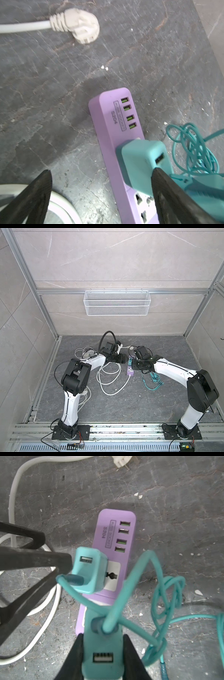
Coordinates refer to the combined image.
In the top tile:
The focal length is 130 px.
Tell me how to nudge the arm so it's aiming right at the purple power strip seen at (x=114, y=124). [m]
right: 0.015, then up: 0.006
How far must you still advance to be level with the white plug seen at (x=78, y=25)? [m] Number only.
0.102
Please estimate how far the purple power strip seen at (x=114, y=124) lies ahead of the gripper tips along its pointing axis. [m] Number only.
0.059
